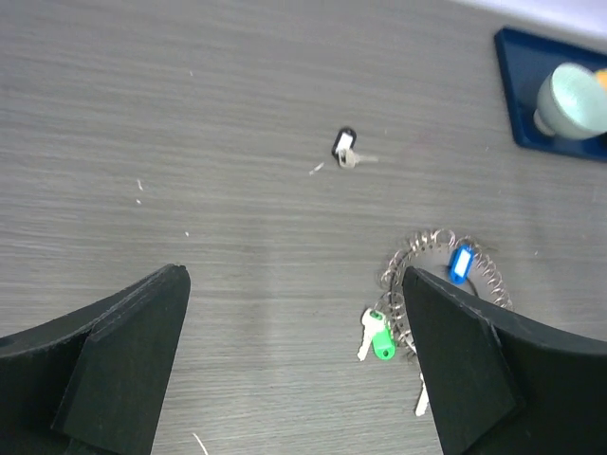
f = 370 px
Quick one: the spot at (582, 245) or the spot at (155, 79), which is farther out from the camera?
the spot at (582, 245)
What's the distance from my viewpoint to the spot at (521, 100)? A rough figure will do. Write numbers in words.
five hundred fifty-four millimetres
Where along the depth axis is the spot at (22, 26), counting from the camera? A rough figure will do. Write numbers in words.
three hundred seventy-three millimetres
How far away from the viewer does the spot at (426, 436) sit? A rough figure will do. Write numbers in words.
three hundred sixty-eight millimetres
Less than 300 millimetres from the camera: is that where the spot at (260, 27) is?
no
